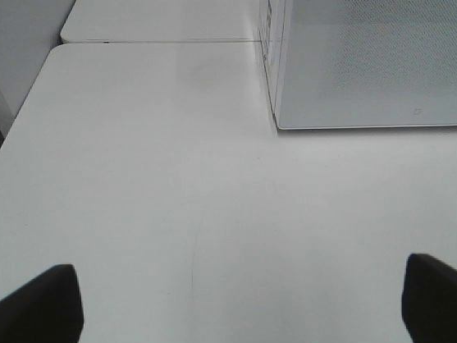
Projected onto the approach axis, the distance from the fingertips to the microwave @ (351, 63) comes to 0.370 metres.
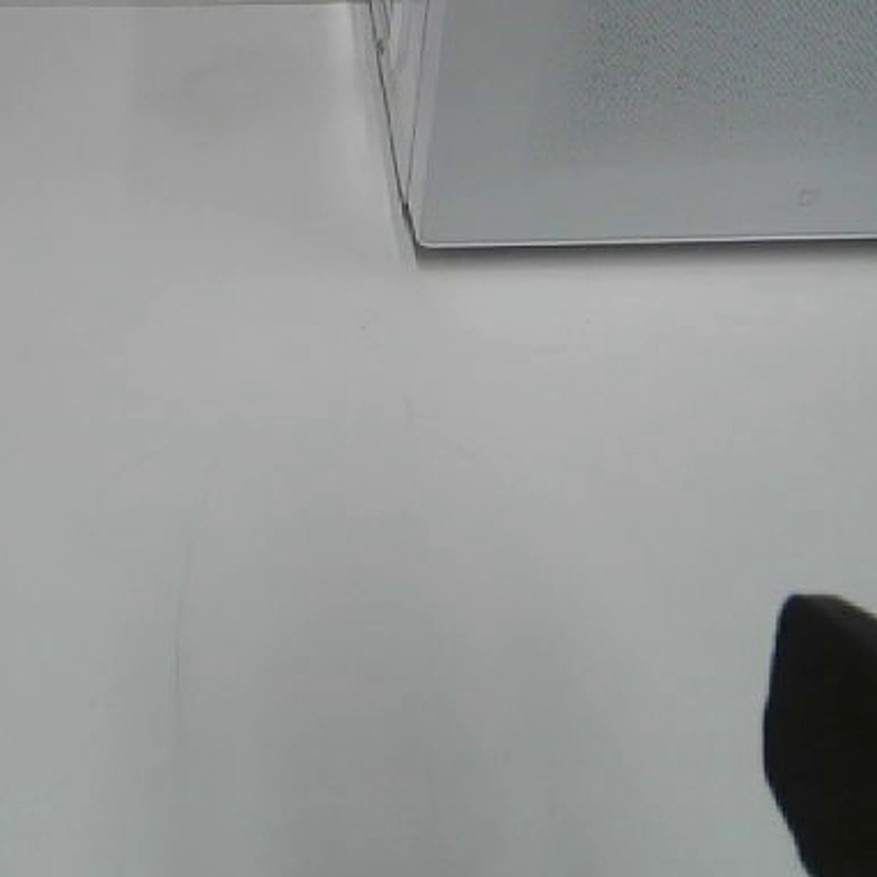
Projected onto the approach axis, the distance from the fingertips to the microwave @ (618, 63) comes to 0.370 metres.
